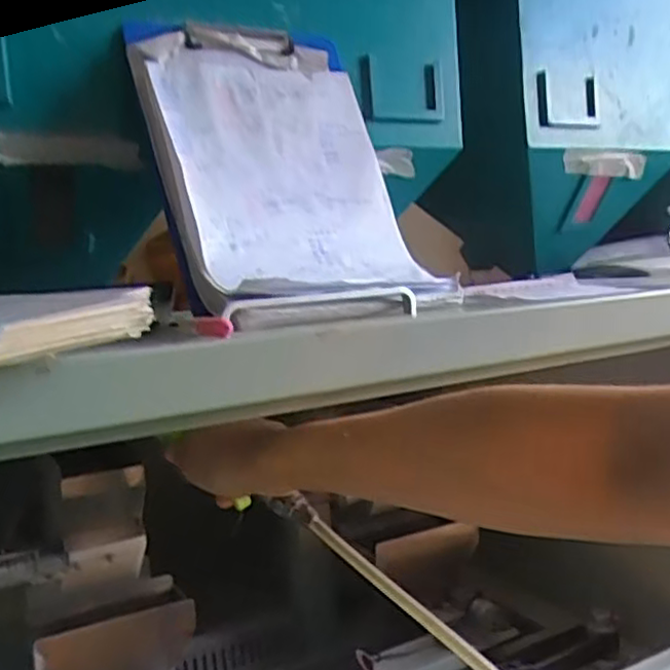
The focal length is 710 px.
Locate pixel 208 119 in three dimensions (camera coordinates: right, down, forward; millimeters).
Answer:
(-109, -184, 606)

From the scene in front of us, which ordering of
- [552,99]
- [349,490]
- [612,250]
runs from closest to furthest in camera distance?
1. [349,490]
2. [552,99]
3. [612,250]

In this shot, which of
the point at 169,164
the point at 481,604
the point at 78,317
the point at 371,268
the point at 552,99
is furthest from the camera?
the point at 552,99

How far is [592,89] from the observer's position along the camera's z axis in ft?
3.02

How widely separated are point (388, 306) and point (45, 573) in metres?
0.34

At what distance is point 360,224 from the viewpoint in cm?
64.5

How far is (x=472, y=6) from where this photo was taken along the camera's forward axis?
641mm

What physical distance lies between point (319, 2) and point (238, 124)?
0.661 feet

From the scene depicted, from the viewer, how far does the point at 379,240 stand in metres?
0.65

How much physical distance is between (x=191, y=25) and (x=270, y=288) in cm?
28.9

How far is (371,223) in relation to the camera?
649mm

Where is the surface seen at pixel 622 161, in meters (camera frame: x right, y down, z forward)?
(0.390, -0.235, 0.961)

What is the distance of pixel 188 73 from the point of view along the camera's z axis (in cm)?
61.2

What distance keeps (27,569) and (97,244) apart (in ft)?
1.00

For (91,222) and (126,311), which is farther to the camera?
(91,222)

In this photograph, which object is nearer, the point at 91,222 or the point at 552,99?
the point at 91,222

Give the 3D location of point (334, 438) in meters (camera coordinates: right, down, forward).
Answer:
(0.000, 0.061, 0.418)

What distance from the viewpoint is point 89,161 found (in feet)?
2.08

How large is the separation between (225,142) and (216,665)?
1.647 ft

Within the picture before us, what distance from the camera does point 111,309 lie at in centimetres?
33.7

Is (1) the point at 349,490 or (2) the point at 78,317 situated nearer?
(2) the point at 78,317

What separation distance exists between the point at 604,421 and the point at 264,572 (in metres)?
0.52

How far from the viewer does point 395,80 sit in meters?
0.76
